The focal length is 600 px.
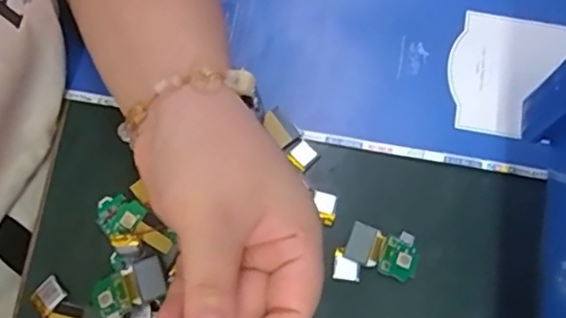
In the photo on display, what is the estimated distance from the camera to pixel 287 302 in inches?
9.82

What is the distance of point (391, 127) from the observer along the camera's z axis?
1.123 feet

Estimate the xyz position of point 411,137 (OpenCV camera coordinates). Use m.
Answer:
(0.073, -0.012, 0.340)

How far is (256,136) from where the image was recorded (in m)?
0.264

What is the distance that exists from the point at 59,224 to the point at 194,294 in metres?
0.137

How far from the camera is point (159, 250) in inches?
12.54

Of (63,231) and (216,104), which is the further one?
(63,231)

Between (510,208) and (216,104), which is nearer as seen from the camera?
(216,104)

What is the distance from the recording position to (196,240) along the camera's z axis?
233 millimetres

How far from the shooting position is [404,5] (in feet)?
1.198

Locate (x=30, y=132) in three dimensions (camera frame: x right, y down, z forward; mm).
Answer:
(-141, -15, 335)

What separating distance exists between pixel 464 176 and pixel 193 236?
176mm

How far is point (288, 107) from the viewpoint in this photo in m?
0.348

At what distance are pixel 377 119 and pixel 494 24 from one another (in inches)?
3.82

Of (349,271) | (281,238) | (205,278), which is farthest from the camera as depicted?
(349,271)

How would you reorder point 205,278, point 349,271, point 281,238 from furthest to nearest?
1. point 349,271
2. point 281,238
3. point 205,278

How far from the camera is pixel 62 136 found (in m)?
0.351

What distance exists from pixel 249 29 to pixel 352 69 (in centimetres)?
6.7

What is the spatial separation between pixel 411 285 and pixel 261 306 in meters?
0.105

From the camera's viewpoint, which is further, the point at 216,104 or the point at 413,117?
the point at 413,117

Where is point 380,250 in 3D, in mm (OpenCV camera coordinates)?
(53, 49, 323)

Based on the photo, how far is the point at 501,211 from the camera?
0.337m

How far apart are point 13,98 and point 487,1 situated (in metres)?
0.274
